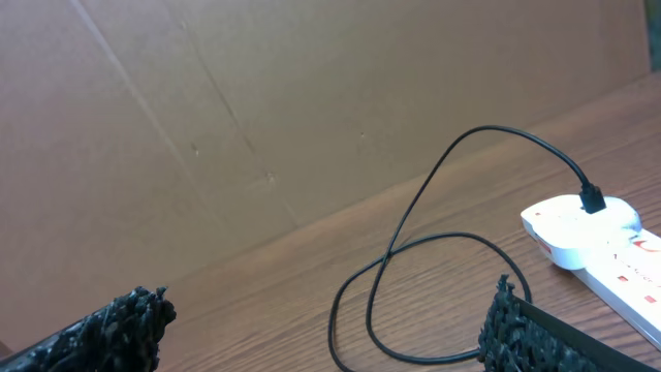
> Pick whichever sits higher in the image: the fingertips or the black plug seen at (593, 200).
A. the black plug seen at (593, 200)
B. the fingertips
A. the black plug seen at (593, 200)
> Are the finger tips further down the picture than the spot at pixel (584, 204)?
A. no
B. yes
B. yes
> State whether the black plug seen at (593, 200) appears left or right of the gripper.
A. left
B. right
B. right
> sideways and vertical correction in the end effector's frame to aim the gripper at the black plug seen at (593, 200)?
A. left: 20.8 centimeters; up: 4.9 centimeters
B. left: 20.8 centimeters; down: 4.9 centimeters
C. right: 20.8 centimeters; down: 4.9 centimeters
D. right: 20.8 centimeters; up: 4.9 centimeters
C. right: 20.8 centimeters; down: 4.9 centimeters
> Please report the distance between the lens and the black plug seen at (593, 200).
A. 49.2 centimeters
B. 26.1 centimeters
B. 26.1 centimeters
